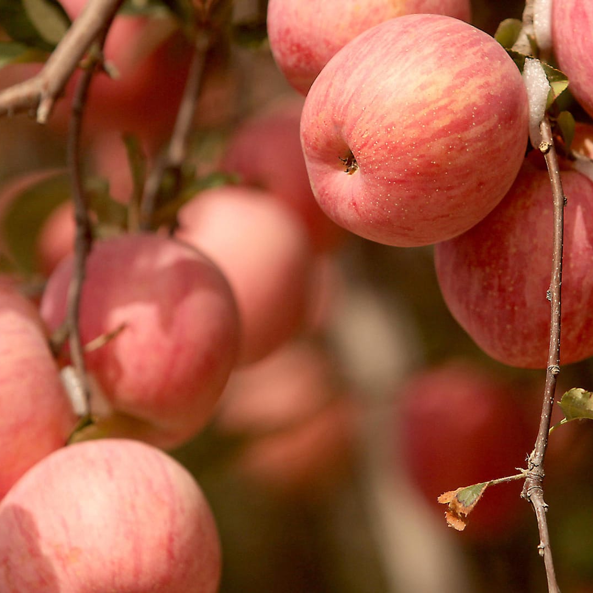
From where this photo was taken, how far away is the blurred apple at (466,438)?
70.9 centimetres from the camera.
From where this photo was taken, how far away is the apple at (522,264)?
42.7 centimetres from the camera.
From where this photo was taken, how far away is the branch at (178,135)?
57.2 centimetres from the camera.
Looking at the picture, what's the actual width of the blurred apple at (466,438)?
Looks like 8.9 centimetres.
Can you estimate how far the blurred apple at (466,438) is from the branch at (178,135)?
23.1 centimetres
